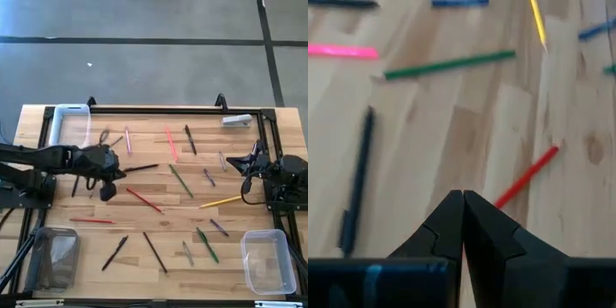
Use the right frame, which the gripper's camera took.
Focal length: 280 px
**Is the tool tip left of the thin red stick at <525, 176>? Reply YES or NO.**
YES

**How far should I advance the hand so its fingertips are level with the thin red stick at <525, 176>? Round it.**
About 0.14m.

